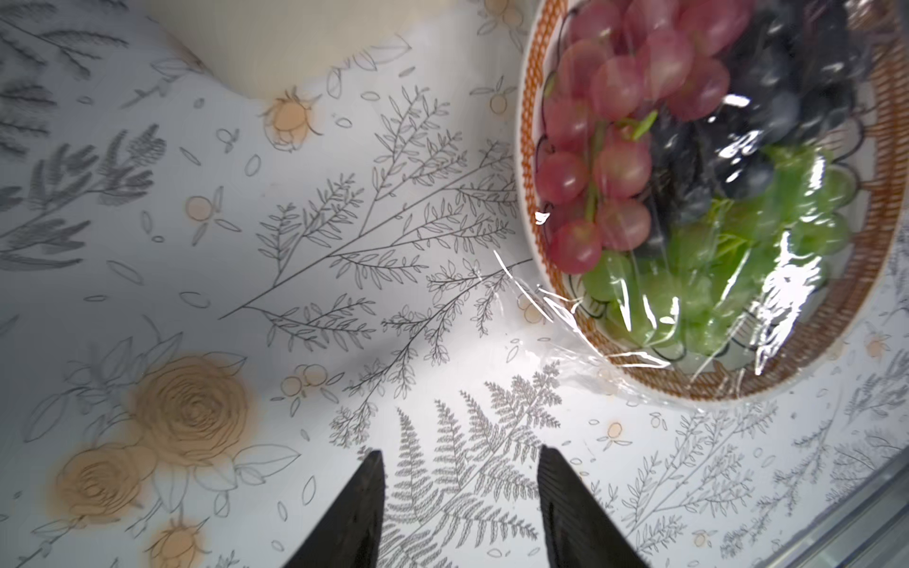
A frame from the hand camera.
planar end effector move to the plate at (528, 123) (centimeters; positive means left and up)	(-2.5, 8.4)
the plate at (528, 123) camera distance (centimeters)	11.5
